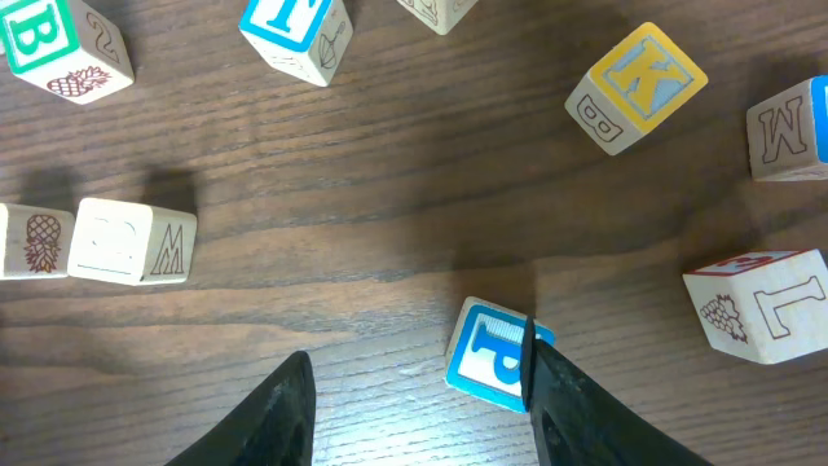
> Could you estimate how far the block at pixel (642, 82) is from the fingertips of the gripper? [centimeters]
~12.7 cm
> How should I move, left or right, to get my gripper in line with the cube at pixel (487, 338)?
right
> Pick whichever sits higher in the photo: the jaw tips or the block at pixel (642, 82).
the block at pixel (642, 82)
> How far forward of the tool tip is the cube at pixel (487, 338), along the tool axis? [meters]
~0.041 m
